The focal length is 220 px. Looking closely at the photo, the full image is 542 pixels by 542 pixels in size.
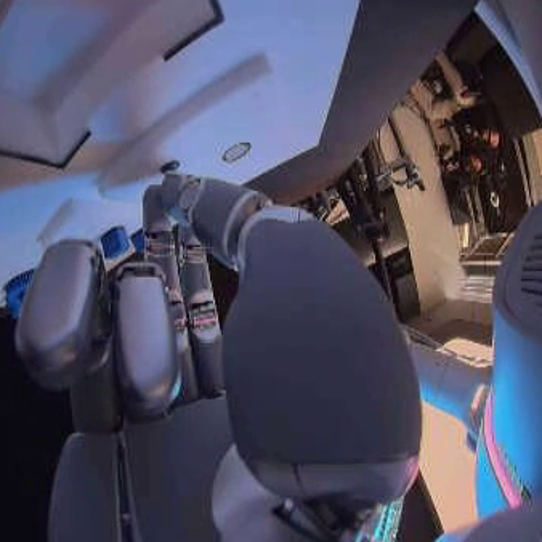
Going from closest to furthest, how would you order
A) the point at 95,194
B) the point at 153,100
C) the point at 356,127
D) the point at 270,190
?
1. the point at 153,100
2. the point at 95,194
3. the point at 356,127
4. the point at 270,190

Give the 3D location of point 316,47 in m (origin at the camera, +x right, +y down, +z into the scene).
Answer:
(0.028, -0.092, 0.090)

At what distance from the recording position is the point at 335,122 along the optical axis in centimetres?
20.0

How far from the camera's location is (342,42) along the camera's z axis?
0.093 m

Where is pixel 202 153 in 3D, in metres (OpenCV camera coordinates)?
(-0.043, -0.062, 0.128)

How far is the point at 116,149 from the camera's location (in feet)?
0.271

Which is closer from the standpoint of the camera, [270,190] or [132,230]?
[132,230]

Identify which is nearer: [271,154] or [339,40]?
[339,40]

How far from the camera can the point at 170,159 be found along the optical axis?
11.3 cm

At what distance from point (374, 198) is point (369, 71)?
51.2 cm

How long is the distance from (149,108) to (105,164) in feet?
0.129

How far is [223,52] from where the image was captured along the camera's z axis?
0.069 meters

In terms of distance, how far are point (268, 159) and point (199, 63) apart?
14.6 cm

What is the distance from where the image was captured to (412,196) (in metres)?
2.407

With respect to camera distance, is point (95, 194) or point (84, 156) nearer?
point (84, 156)

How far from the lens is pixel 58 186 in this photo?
73mm

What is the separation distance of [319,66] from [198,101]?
0.075m

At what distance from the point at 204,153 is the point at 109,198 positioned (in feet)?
0.222

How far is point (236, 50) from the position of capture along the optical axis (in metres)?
0.072

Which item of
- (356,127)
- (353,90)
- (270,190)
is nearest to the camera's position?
(353,90)

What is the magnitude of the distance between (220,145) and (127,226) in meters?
0.106

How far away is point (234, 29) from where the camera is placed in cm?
6.2

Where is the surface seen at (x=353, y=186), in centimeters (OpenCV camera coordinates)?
(23.0, -18.2, 56.1)
